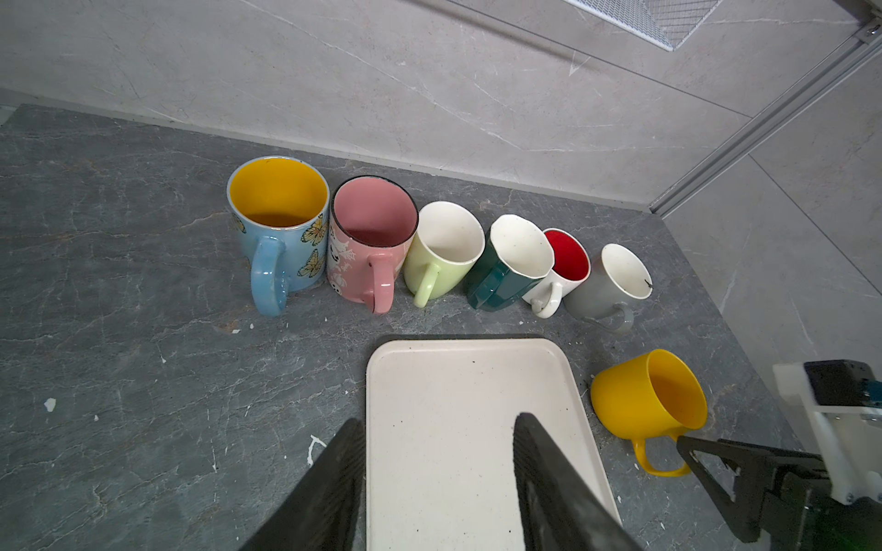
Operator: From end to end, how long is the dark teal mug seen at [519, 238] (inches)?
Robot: roughly 4.6 inches
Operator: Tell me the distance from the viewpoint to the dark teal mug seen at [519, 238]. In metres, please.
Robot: roughly 0.388 metres
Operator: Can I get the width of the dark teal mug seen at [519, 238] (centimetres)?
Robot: roughly 6.9 centimetres
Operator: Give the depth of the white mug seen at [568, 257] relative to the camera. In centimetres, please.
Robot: roughly 45.7 centimetres
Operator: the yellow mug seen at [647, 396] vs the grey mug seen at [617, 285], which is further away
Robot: the grey mug
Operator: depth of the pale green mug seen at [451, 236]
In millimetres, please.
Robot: roughly 385 millimetres
